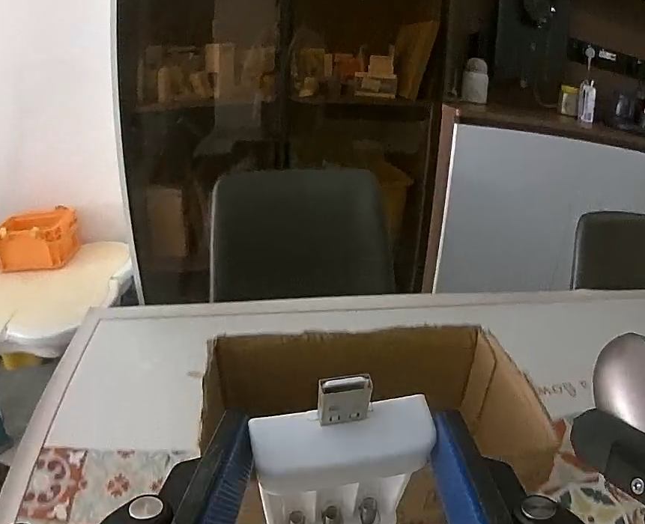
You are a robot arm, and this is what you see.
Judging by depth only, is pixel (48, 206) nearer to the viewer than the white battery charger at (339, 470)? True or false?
false
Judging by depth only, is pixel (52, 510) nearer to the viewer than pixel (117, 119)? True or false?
true
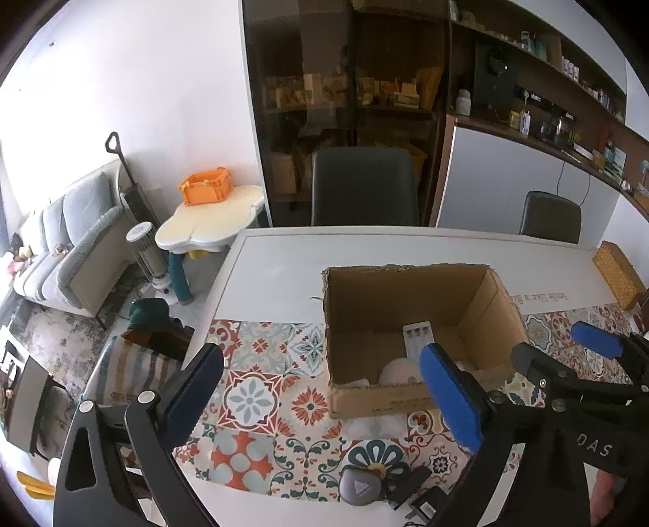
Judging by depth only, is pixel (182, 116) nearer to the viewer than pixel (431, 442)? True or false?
false
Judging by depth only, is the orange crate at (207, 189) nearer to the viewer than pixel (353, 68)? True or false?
false
